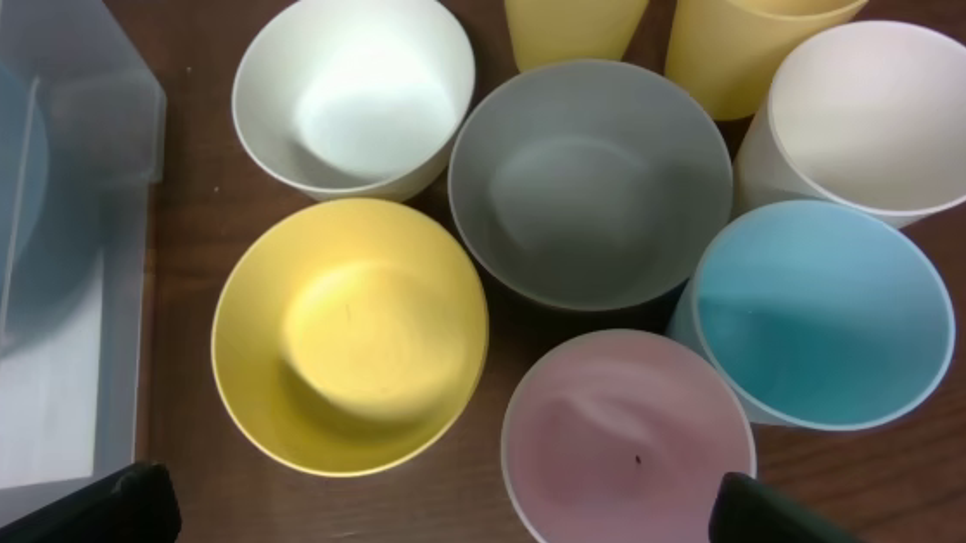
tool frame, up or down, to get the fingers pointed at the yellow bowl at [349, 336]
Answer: down
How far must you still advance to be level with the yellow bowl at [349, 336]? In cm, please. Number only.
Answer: 17.5
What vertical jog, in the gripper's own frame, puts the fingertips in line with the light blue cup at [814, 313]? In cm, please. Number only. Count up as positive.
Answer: -2.6
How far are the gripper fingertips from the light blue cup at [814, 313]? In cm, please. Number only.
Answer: 21.0
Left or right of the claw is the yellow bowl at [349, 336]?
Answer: left
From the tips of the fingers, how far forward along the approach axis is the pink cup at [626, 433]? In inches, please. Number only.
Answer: 5.2
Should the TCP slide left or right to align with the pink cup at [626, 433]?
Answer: right
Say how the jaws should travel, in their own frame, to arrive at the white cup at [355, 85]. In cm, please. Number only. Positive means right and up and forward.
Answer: (-4.7, 5.5, 26.8)
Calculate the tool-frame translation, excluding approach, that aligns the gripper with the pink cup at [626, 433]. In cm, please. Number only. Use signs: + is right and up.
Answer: (8.4, -8.2)
